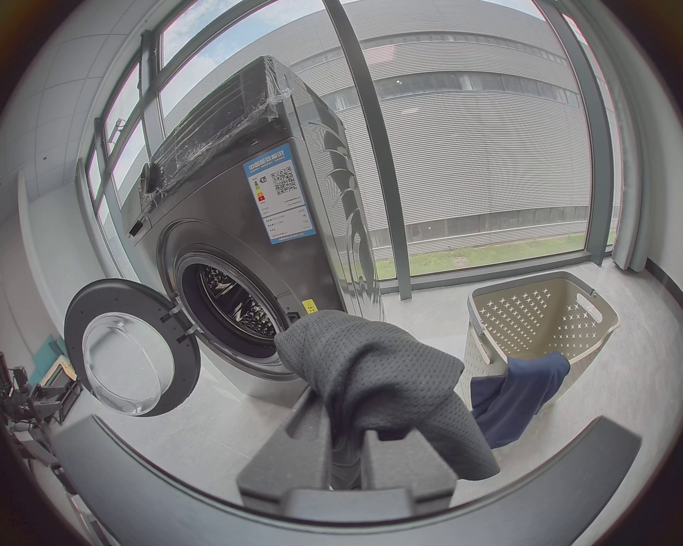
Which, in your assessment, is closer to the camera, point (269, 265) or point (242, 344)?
point (269, 265)

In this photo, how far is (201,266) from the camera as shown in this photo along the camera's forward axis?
1.332ft

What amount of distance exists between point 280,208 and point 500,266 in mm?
1255

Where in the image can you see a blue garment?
(520,397)

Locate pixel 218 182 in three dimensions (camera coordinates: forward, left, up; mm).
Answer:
(207, 168, 123)

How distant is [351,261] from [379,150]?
2.025ft

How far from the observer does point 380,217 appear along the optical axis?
0.925 metres

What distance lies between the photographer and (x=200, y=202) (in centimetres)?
22.9

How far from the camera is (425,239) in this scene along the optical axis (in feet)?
3.155

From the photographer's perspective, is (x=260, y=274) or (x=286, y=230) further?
(x=260, y=274)

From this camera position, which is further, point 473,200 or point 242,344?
point 473,200

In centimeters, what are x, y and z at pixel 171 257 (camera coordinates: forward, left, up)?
(33.0, 39.2, 3.4)

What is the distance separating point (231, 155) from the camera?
0.186 meters

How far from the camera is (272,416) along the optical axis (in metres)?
0.564

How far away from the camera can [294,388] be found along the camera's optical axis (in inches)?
18.22

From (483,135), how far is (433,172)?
1.099ft

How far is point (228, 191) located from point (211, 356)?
588mm

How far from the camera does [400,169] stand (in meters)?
0.809
